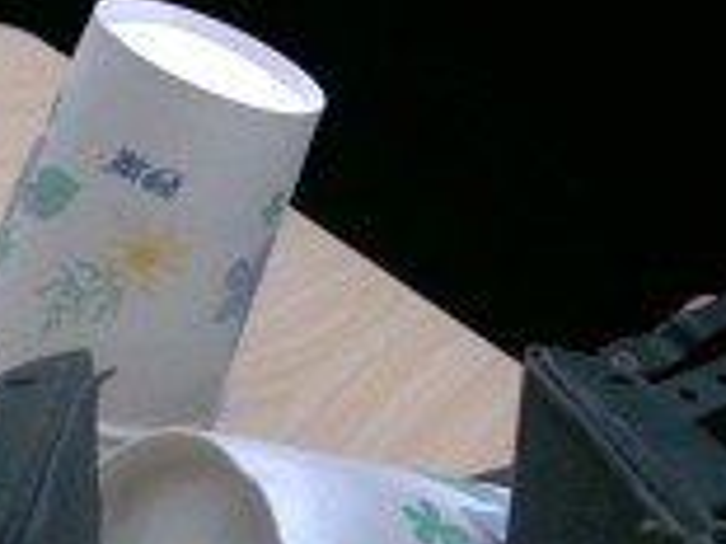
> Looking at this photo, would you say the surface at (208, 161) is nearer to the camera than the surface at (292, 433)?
Yes
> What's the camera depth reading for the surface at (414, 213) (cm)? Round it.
115
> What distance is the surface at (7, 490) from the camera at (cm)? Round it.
7
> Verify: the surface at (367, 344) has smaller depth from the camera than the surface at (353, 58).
Yes
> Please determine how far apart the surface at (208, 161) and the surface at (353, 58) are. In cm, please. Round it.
97
